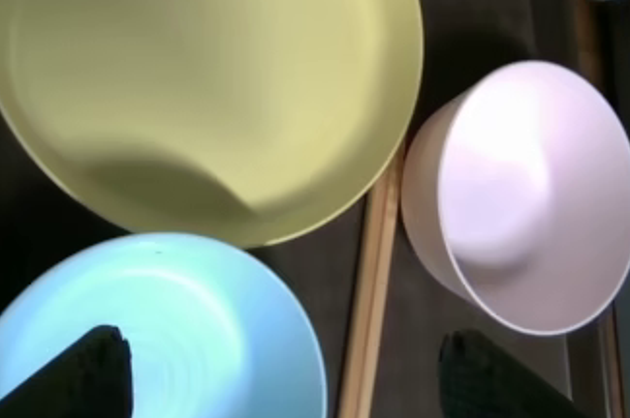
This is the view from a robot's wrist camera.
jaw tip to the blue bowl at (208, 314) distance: 16.9 centimeters
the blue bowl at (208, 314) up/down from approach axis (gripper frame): 10.6 centimeters down
